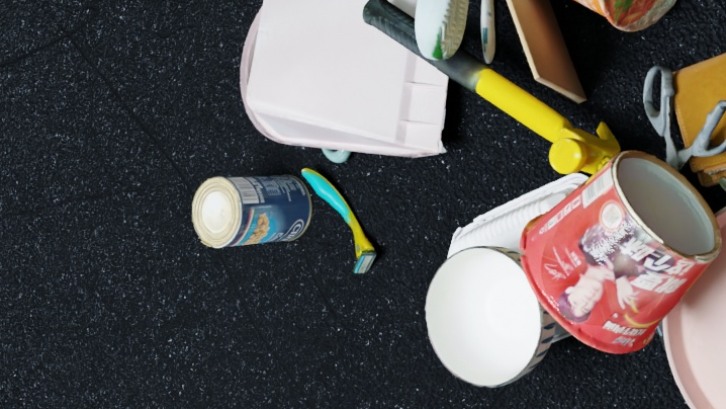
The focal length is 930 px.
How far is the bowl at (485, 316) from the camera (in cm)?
80.3
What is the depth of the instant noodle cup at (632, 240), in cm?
74.0
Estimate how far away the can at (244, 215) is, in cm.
101.5
